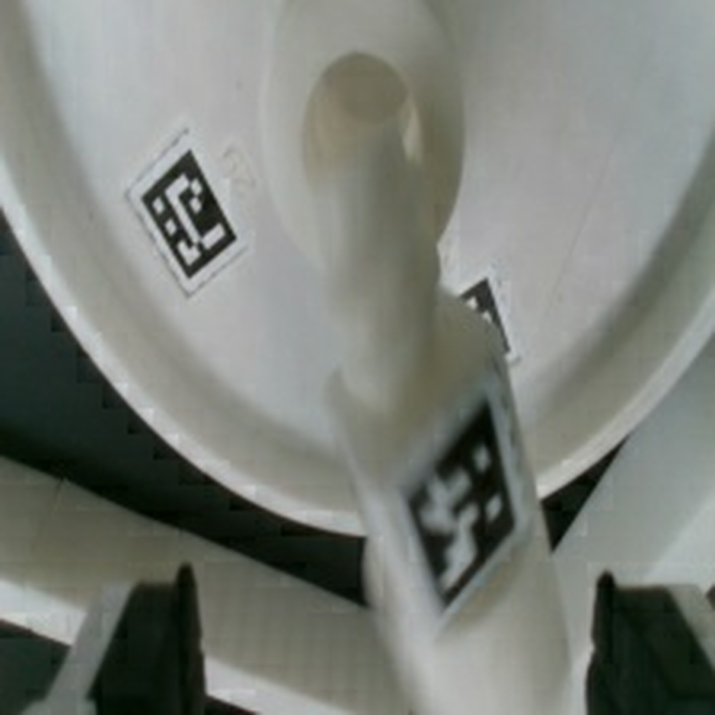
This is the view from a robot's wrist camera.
The image puts the small tag seen at 177,202 at a depth of 14.6cm.
The small tag seen at 177,202 is approximately 2.2cm in width.
